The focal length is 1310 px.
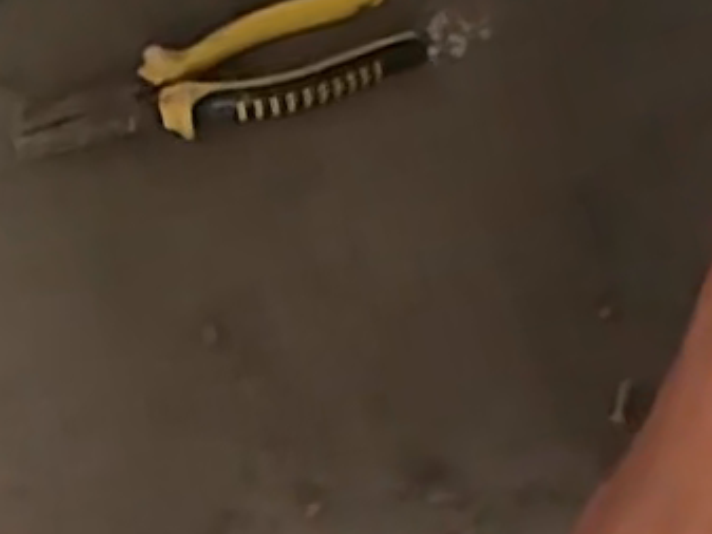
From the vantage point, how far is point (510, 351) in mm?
572

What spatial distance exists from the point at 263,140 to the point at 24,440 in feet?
0.601

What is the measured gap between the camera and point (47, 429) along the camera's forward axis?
0.538 metres

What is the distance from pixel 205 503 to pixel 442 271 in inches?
5.97

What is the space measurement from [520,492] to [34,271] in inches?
9.16

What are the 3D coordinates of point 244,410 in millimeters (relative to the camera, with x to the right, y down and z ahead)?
(-47, 59, 550)

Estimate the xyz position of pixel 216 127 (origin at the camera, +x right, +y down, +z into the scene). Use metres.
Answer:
(-0.067, -0.067, 0.624)

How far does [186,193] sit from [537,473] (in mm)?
208

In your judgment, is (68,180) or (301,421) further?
(68,180)

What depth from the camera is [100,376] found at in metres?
0.555

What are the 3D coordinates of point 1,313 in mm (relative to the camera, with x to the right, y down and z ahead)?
(-153, 20, 566)

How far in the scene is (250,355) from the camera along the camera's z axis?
1.854 ft

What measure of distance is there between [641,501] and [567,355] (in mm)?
230

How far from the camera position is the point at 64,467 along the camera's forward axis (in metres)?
0.529

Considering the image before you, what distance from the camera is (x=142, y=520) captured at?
20.36 inches

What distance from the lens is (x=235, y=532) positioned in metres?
0.515

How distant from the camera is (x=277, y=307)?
58.0 centimetres

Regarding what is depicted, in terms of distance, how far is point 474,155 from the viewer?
2.058 feet

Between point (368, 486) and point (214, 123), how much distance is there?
198mm
